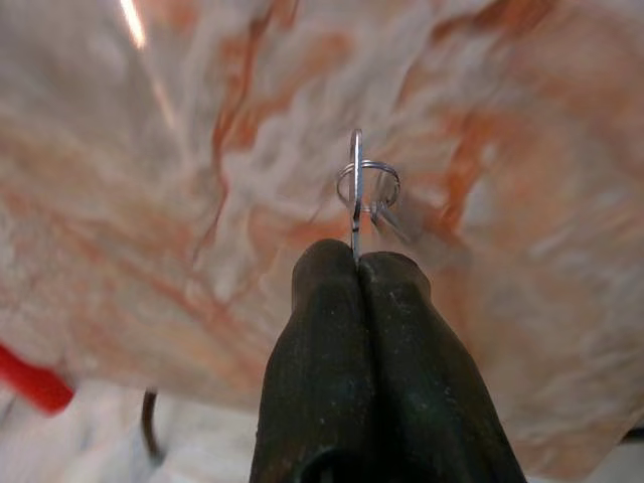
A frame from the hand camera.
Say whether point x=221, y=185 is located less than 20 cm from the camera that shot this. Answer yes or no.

No

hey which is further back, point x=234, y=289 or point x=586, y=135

Point x=234, y=289

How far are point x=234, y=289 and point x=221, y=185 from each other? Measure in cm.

12.2 cm

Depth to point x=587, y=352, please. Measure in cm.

30.6 cm

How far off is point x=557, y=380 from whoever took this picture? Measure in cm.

34.1 cm

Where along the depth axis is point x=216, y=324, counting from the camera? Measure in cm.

43.5 cm

